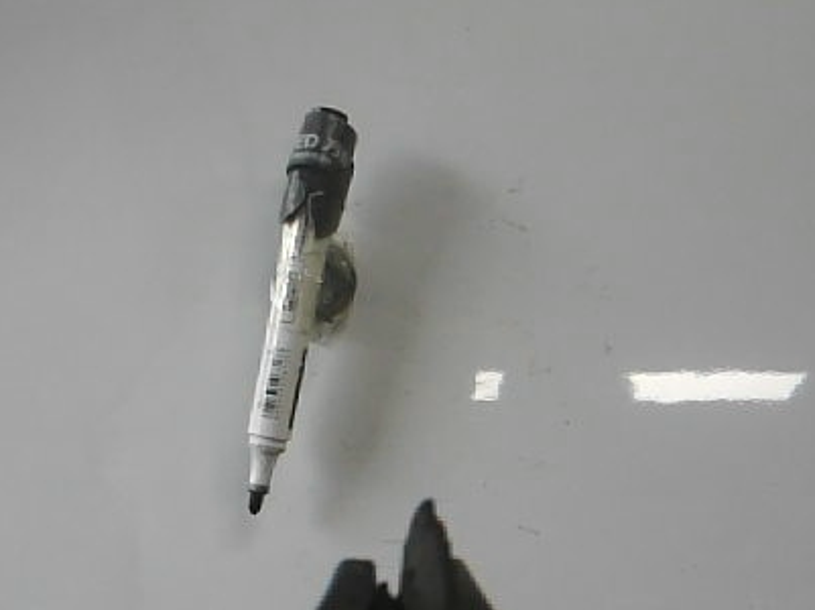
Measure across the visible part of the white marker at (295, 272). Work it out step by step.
Actual span ≈ 12.3 cm
Edge pixels: (250, 471), (333, 110)
Span in the image = √((333 - 250)² + (471 - 110)²) = 370 px
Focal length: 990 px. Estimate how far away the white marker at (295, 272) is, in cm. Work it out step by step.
Depth = focal length · actual span / span in the image = 990 · 12.3 / 370 = 32.9 cm
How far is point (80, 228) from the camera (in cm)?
36.1
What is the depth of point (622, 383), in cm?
35.2
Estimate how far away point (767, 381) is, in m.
0.35
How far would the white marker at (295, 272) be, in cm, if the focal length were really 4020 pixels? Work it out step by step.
Depth = focal length · actual span / span in the image = 4020 · 12.3 / 370 = 133.6 cm
